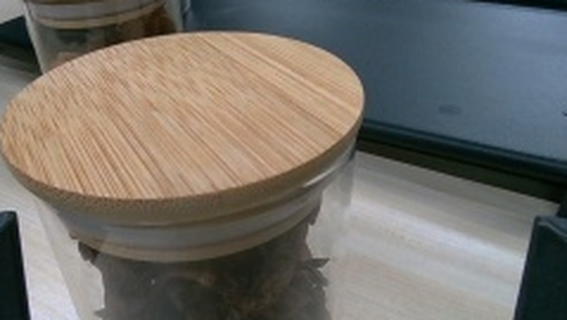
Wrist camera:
Question: Depth estimate for the star anise jar at pixel (193, 254), please. (in inches)
Answer: about 3.0 in

Question: For this image, determine the depth of the spot at pixel (309, 233). (in inches)
Answer: about 3.4 in

Question: Let me know the depth of the spot at pixel (390, 205). (in inches)
Answer: about 8.6 in

Question: depth from camera for the spot at pixel (425, 202)
(in inches)
Answer: about 8.7 in

Question: From the spot at pixel (309, 233), how far is the star anise jar at pixel (193, 254) in inches?
Answer: about 0.8 in

Question: If I drew a straight line from the spot at pixel (390, 205) to the spot at pixel (51, 17), how long would it be in inches?
Answer: about 5.9 in

Question: I'm checking: the spot at pixel (103, 245) further than 7.3 in from the camera?
Answer: no

Question: I'd like the distance from the camera to the spot at pixel (34, 209). (in inches)
Answer: about 8.3 in

